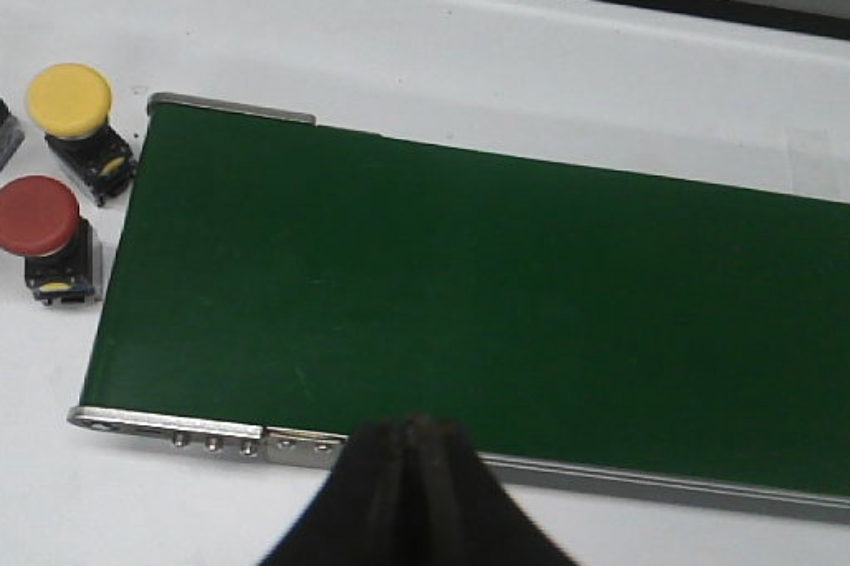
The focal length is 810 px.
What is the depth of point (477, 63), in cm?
50.3
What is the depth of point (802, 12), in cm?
54.3
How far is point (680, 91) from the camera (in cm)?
51.3
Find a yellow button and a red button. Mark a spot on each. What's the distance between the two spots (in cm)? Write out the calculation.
Yellow button: pixel (70, 95), depth: about 37.6 cm
Red button: pixel (32, 214), depth: about 35.3 cm
Gap in the image plane: about 5.7 cm
Depth gap = 37.6 - 35.3 = 2.3 cm
Straight-line distance = sqrt(gap in the image plane^2 + depth gap^2) = sqrt(5.7^2 + 2.3^2) = 6.1 cm
